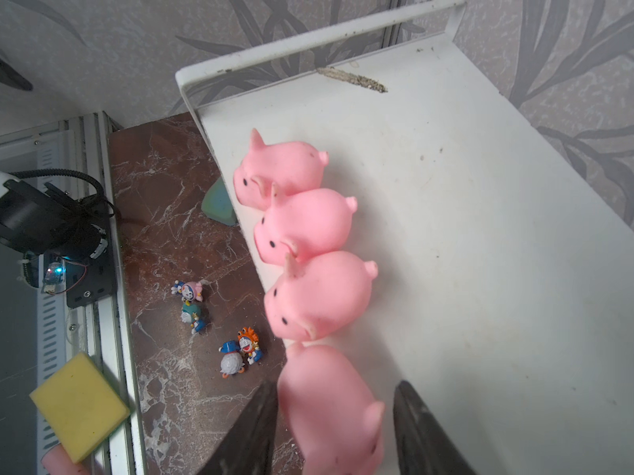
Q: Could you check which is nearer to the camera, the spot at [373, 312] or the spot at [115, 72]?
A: The spot at [373, 312], it seems.
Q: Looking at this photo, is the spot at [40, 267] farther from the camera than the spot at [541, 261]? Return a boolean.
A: true
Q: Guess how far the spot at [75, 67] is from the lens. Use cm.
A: It's roughly 56.0 centimeters from the lens.
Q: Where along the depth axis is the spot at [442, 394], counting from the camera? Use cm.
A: Maybe 11.2 centimeters.
